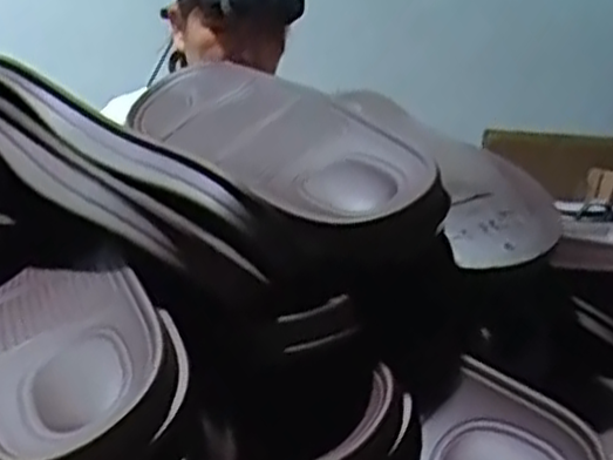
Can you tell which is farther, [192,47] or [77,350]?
[192,47]

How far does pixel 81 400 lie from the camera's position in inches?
12.27

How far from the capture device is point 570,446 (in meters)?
0.354

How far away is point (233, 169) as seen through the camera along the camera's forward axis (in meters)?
0.466

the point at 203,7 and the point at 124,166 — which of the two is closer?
the point at 124,166

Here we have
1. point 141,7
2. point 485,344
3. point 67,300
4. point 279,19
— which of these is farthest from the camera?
point 141,7

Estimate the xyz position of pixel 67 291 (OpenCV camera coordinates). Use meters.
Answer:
(-0.104, 0.027, 0.377)

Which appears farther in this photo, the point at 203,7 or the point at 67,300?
the point at 203,7

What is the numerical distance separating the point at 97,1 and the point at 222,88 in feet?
4.265

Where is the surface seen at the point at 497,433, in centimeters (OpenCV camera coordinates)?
(8.2, 8.7, 37.3)

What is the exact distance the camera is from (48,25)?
1866mm

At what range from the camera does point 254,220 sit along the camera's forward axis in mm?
366

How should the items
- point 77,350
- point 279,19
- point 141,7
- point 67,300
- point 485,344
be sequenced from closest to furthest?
point 77,350 < point 67,300 < point 485,344 < point 279,19 < point 141,7

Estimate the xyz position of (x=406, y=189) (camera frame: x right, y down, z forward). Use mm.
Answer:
(47, -19, 409)

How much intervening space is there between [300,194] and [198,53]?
86.0 centimetres

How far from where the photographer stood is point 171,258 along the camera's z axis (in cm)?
34.7

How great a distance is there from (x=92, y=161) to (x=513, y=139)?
1.899 meters

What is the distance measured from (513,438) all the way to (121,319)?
0.560 feet

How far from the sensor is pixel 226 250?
14.00 inches

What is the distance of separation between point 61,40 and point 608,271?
157.1 cm

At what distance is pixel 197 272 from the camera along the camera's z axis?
35.1 cm

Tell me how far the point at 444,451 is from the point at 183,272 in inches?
5.38

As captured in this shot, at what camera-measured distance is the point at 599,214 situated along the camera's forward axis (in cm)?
100.7
